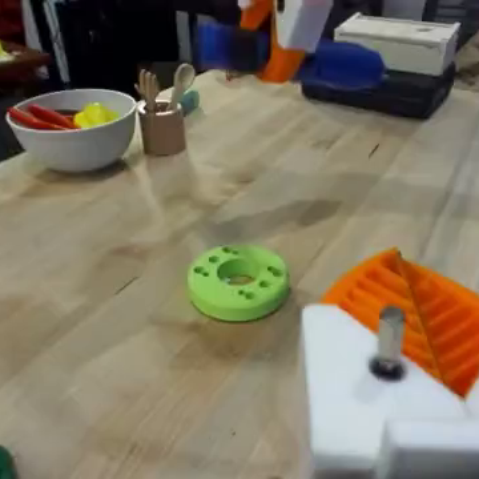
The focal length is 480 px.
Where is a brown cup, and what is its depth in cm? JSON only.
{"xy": [164, 128], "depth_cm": 64.1}
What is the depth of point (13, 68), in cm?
141.4
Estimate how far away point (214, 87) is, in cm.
91.1
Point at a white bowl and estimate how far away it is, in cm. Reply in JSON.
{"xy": [75, 151], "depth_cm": 56.8}
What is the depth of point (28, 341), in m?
0.38
